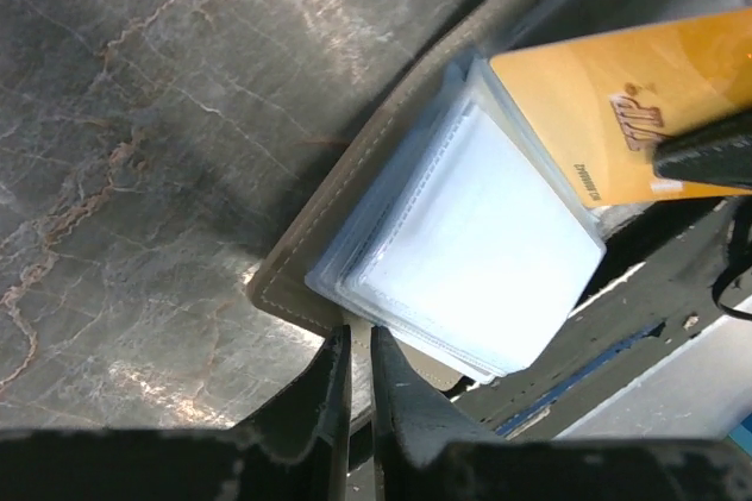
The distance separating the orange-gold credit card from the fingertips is 9.0 cm.
